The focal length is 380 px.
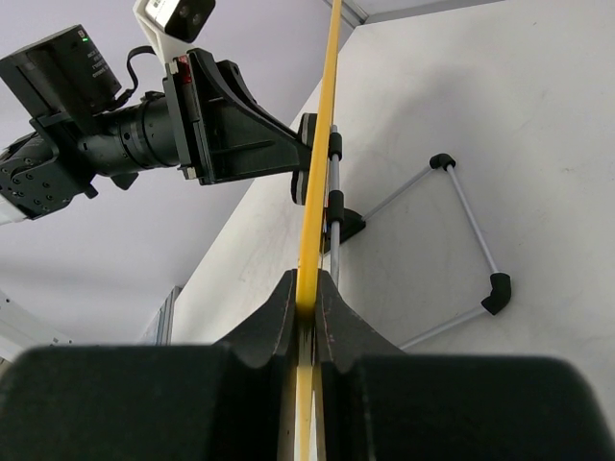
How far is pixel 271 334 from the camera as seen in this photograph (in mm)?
83

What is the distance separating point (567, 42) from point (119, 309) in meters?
0.962

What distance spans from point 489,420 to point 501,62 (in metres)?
0.373

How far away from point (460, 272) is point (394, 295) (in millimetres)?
60

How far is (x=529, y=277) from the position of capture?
0.218 m

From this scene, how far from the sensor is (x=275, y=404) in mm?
51

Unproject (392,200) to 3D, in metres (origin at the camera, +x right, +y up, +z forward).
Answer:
(0.081, 0.034, 0.361)

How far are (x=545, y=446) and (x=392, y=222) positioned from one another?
0.323 metres

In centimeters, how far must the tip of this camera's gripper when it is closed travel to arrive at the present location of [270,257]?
39.5

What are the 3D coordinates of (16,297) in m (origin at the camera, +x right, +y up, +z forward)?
(-0.646, -0.136, 0.821)

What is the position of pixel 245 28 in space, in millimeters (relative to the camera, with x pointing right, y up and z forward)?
(-119, 393, 705)

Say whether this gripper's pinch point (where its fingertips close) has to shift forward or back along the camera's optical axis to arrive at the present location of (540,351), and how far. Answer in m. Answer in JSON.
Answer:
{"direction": "forward", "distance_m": 0.046}

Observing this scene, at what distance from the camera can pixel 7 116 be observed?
0.662 m

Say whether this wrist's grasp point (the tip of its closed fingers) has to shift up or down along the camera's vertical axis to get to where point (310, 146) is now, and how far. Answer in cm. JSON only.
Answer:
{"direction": "up", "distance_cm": 8.5}

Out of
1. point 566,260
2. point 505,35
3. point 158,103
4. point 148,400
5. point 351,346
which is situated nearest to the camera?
point 148,400

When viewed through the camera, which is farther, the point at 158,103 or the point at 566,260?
the point at 158,103

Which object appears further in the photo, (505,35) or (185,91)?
(505,35)

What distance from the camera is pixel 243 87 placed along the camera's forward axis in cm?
30.9

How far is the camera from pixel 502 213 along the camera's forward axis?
0.253 metres

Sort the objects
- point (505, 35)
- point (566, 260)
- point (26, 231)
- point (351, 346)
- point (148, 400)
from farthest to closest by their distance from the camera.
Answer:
point (26, 231) → point (505, 35) → point (566, 260) → point (351, 346) → point (148, 400)

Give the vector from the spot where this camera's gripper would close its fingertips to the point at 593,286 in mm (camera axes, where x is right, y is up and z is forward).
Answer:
(147, -8, 40)

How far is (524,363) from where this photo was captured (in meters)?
0.032

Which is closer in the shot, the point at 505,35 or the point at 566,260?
the point at 566,260

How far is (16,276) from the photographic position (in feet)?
2.613

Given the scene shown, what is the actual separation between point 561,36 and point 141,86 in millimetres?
670

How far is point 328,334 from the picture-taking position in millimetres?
83
